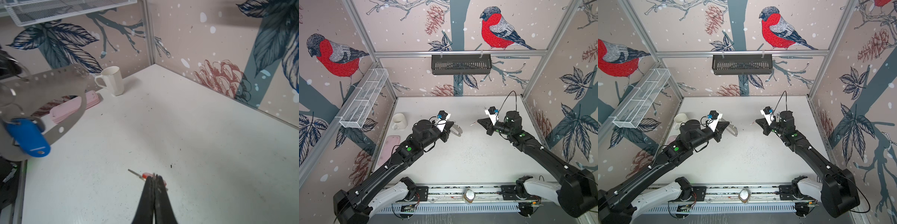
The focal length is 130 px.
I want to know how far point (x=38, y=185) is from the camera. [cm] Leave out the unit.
37.1

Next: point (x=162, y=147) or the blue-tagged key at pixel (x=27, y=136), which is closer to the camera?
blue-tagged key at pixel (x=27, y=136)

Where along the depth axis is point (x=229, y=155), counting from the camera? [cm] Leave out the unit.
33.5

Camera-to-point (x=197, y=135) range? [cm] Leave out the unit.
39.4

